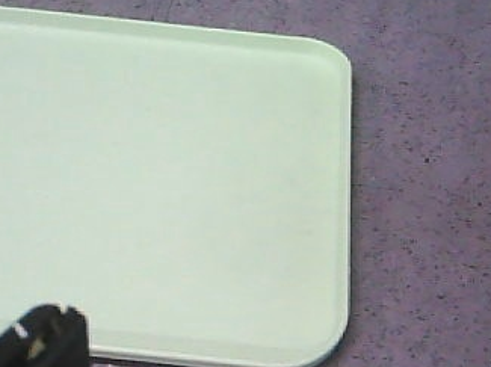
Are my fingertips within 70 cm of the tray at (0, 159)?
Yes.
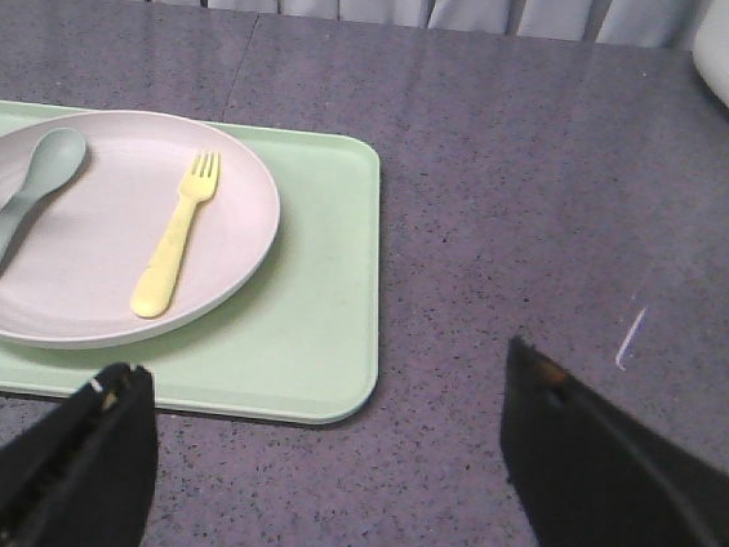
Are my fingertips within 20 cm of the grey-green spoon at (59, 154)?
No.
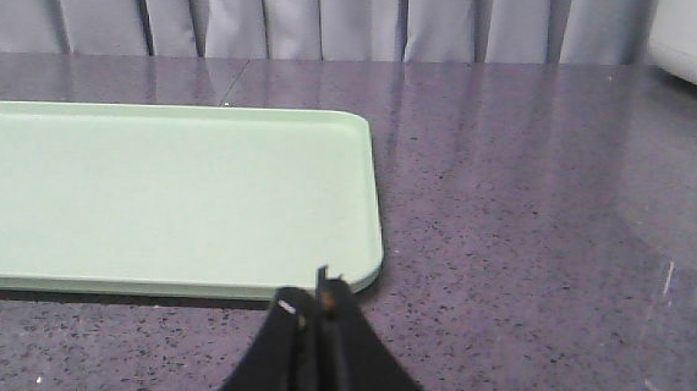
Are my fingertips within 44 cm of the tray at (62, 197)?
Yes.
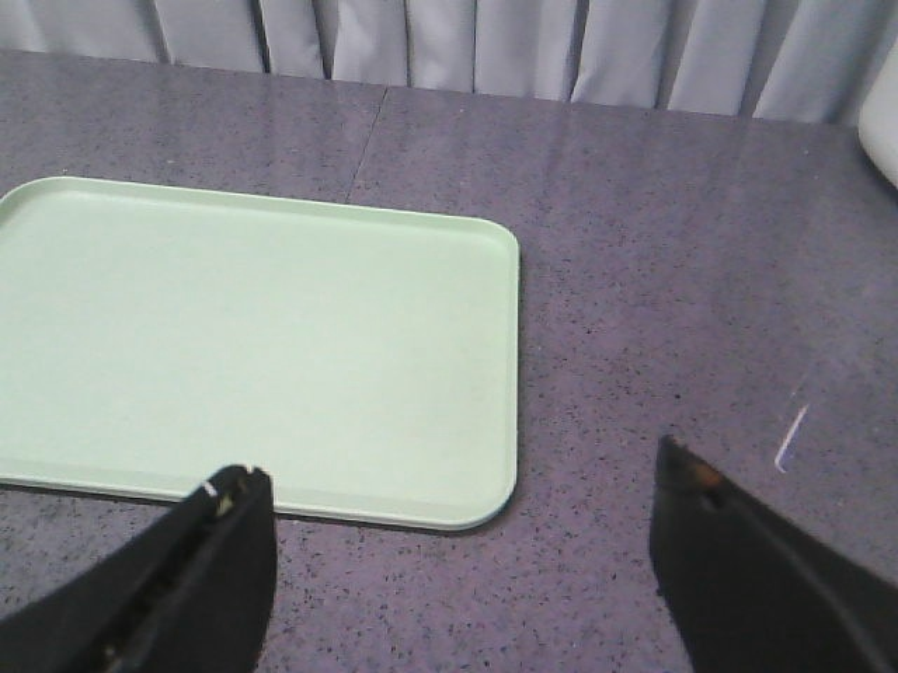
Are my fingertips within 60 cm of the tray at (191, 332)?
Yes.
